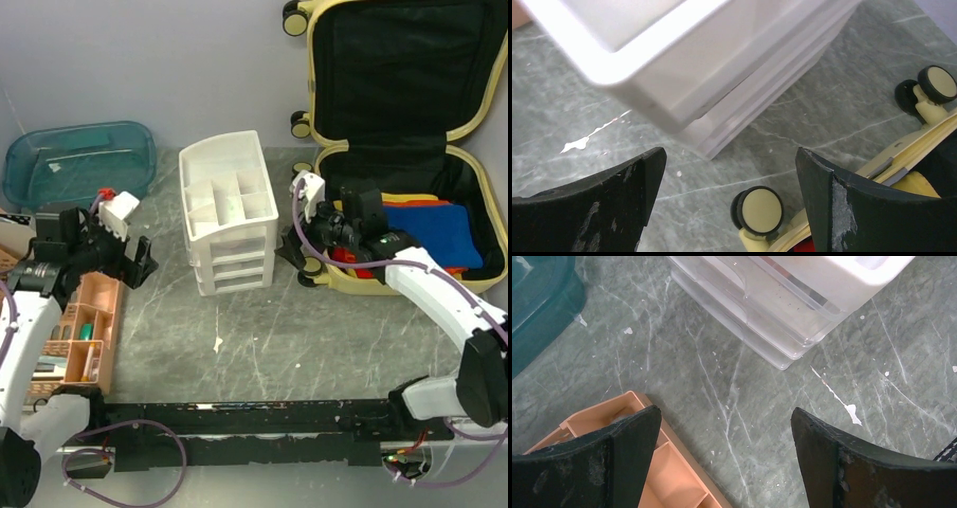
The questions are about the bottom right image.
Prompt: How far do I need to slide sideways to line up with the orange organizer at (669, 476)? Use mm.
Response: Looks like 77 mm to the left.

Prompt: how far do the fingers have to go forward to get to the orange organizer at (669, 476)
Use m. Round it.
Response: About 0.01 m along the axis.

